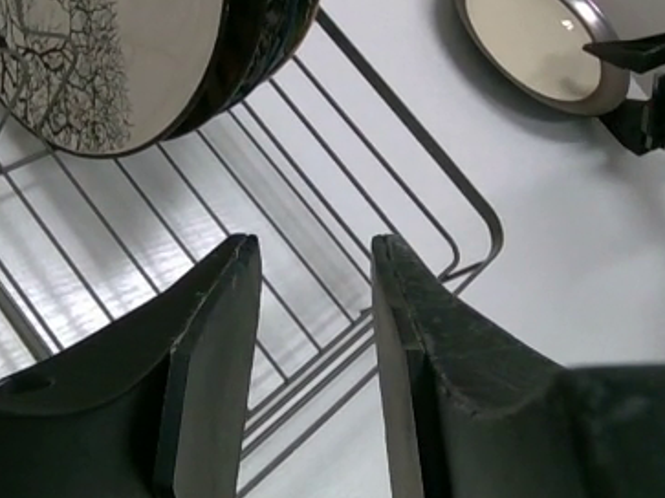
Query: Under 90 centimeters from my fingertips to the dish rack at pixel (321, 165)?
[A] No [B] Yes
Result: [B] Yes
